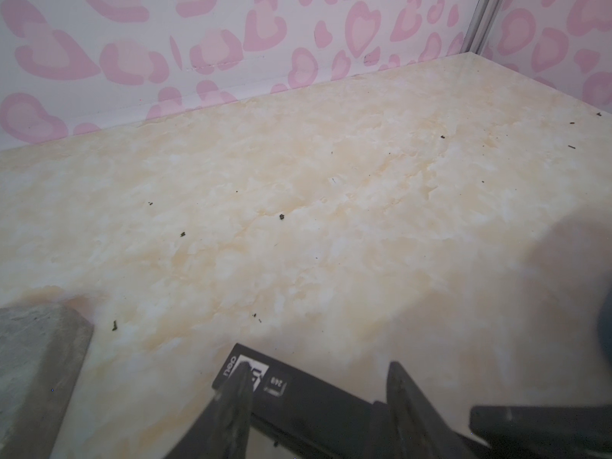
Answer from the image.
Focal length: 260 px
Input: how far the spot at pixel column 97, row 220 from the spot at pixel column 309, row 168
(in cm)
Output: 21.3
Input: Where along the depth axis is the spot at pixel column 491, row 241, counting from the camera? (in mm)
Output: 231
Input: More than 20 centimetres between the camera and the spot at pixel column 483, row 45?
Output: yes
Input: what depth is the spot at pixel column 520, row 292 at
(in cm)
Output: 20.0
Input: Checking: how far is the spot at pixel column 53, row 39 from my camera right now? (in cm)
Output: 30.4
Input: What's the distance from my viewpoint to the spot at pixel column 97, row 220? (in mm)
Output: 251
